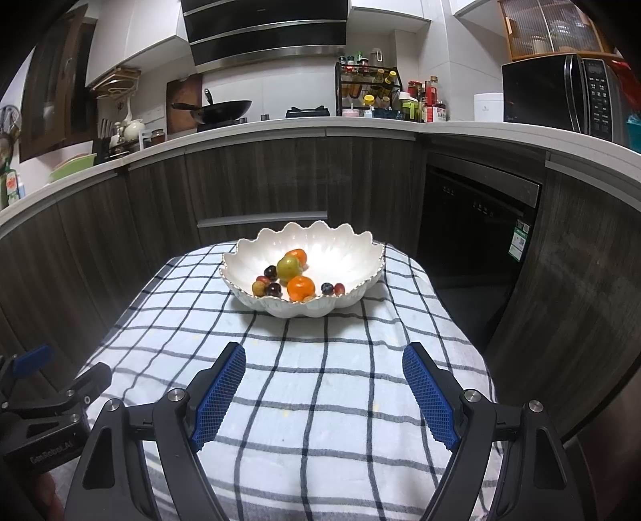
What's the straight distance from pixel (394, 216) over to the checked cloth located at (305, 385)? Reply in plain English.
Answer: The real-world distance between pixel (394, 216) and the checked cloth located at (305, 385) is approximately 897 mm.
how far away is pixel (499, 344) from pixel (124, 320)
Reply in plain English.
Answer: The 3D distance between pixel (124, 320) and pixel (499, 344) comes to 822 mm.
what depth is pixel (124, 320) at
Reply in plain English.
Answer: The depth of pixel (124, 320) is 345 mm.
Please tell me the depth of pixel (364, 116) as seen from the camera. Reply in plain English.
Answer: From where the picture was taken, pixel (364, 116) is about 1012 mm away.
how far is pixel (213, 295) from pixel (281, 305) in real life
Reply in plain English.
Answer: The direct distance between pixel (281, 305) and pixel (213, 295) works out to 190 mm.
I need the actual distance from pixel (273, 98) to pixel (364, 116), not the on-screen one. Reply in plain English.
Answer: The distance separating pixel (273, 98) and pixel (364, 116) is roughly 588 mm.
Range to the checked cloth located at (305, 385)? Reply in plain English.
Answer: In this image, the depth of the checked cloth located at (305, 385) is roughly 268 mm.
